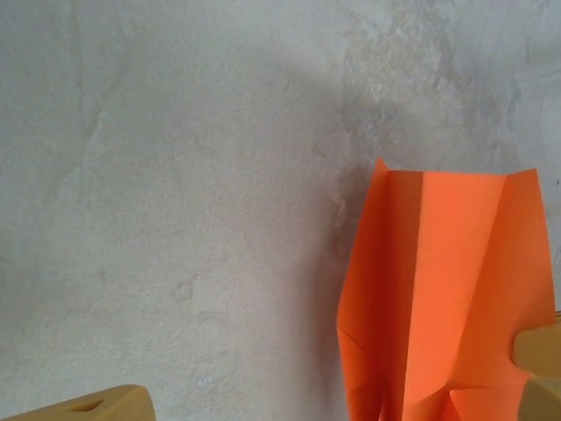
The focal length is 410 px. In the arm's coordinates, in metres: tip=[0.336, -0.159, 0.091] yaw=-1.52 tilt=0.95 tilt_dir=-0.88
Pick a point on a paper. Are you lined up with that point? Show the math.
Paper: at (451, 272)
Spot straight below the gripper: (172, 352)
Error right in the picture ~ 0.100 m
Error up in the picture ~ 0.029 m
Picture right, in the arm's axes = (cos(yaw), sin(yaw)) = (cos(-1.52), sin(-1.52)) = (0.051, -0.999)
Picture up, in the arm's axes = (-sin(yaw), cos(yaw)) = (0.999, 0.051)
Move = error right * picture right + error up * picture up = 0.100 * (0.051, -0.999) + 0.029 * (0.999, 0.051) = (0.034, -0.098) m
Target = tip + move = (0.336, -0.159) + (0.034, -0.098) = (0.370, -0.257) m
Length of the move = sqrt(0.034**2 + (-0.098)**2) = 0.104 m
Lined up (within 0.02 m)? 0.104 >= 0.02, so no
